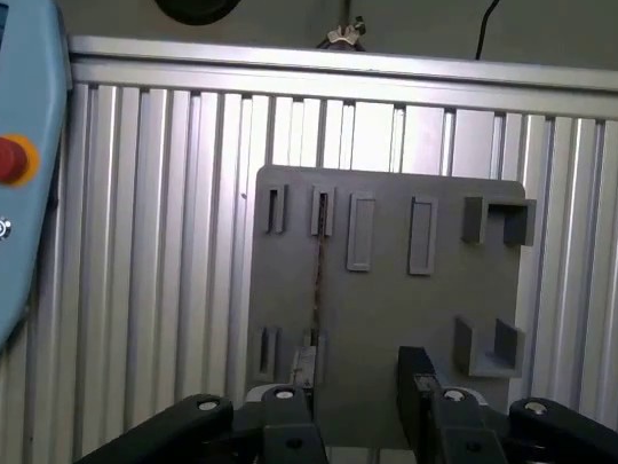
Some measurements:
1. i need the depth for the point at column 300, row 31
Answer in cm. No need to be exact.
about 112cm
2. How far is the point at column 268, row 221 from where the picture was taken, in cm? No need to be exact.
about 33cm
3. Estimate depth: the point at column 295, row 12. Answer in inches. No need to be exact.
about 44in
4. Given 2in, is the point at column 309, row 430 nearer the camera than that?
no
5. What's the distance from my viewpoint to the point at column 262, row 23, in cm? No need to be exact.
about 112cm
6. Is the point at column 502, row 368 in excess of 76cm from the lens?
no
